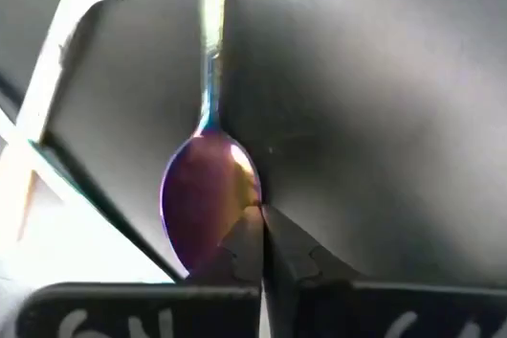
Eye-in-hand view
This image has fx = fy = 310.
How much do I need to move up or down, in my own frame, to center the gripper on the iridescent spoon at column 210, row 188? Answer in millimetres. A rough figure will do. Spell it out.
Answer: nine millimetres up
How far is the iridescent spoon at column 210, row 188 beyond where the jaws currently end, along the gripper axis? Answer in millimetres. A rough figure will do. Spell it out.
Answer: five millimetres
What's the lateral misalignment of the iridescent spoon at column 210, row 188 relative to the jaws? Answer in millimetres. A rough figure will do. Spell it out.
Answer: sixteen millimetres to the left
